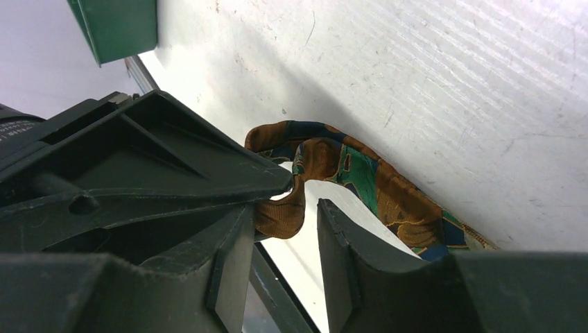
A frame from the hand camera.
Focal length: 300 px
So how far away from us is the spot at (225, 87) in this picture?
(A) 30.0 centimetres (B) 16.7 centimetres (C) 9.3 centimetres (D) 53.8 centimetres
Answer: A
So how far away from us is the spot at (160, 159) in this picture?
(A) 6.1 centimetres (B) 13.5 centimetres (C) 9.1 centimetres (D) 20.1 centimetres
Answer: B
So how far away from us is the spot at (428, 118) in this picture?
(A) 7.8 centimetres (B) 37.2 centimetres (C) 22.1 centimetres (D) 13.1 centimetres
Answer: D
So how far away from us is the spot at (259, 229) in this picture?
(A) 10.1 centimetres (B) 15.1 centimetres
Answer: B
